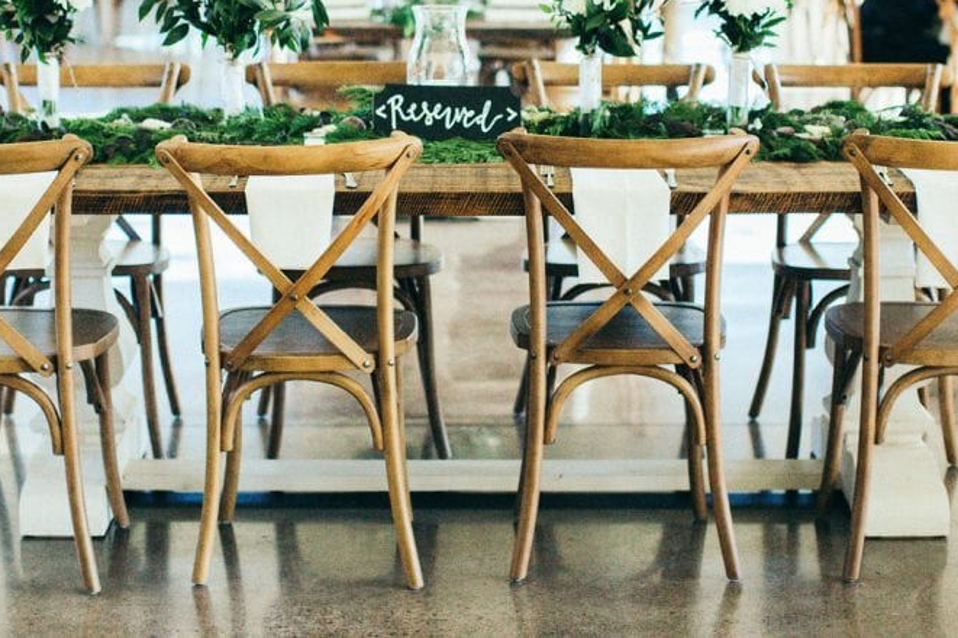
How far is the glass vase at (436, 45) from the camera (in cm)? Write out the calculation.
Edge pixels: (440, 4), (440, 85)
Physical size ≈ 17.7 cm
Size in pixels = 85 - 4 = 81 px
Focal length ≈ 1780 px
Depth = focal length × physical size / size in pixels = 1780 × 17.7 / 81 = 389.0 cm
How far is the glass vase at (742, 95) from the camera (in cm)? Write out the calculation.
Edge pixels: (740, 52), (740, 128)
Physical size ≈ 16.5 cm
Size in pixels = 128 - 52 = 76 px
Depth = focal length × physical size / size in pixels = 1780 × 16.5 / 76 = 386.4 cm
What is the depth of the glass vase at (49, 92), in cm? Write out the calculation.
Edge pixels: (50, 56), (50, 128)
Physical size ≈ 15.4 cm
Size in pixels = 128 - 56 = 72 px
Depth = focal length × physical size / size in pixels = 1780 × 15.4 / 72 = 380.7 cm
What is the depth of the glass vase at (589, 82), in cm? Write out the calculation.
Edge pixels: (590, 54), (590, 111)
Physical size ≈ 12.1 cm
Size in pixels = 111 - 54 = 57 px
Depth = focal length × physical size / size in pixels = 1780 × 12.1 / 57 = 377.9 cm
